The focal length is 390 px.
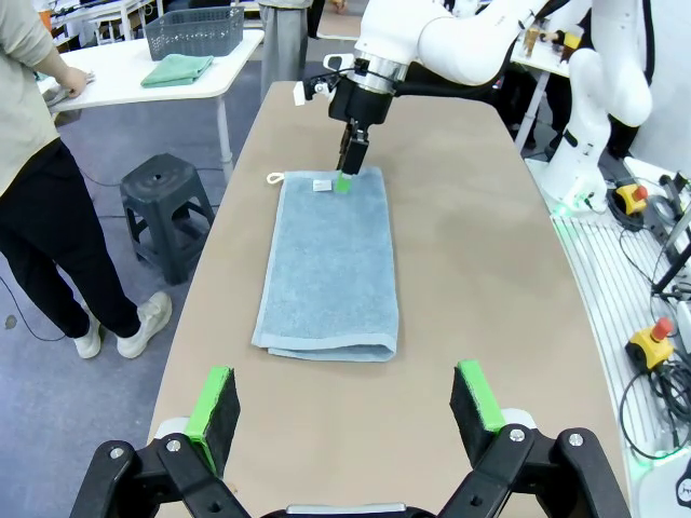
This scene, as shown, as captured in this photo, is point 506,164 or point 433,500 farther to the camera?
point 506,164

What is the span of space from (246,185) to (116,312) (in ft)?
2.619

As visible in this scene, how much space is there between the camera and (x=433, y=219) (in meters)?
0.635

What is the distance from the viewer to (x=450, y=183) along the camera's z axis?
2.305ft

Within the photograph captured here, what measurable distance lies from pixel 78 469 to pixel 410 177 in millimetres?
1419

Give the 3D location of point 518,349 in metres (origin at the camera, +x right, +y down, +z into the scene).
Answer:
(0.238, 0.110, 0.488)

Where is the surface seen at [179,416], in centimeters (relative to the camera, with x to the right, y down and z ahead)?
(-18.7, 17.0, 40.0)

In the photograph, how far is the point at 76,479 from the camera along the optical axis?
0.999 metres

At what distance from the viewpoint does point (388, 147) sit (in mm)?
761

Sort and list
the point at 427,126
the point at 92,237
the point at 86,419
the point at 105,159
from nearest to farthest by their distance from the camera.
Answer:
the point at 427,126
the point at 92,237
the point at 86,419
the point at 105,159

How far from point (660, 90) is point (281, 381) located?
3221 mm

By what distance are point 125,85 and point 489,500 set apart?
4.098 feet

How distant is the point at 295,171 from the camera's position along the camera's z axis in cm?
69.3

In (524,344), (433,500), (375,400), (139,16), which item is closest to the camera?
(433,500)

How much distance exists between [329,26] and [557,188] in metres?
1.436

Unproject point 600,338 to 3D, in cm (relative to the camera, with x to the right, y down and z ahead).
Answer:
(52.0, 14.3, 66.4)

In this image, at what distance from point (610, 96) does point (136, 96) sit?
45.92 inches

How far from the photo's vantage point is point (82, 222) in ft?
2.886

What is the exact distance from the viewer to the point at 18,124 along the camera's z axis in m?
0.592

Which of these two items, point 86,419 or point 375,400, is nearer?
point 375,400

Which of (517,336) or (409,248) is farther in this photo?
(409,248)

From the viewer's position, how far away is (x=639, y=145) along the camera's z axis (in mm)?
2421

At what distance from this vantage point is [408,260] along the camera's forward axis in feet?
1.886
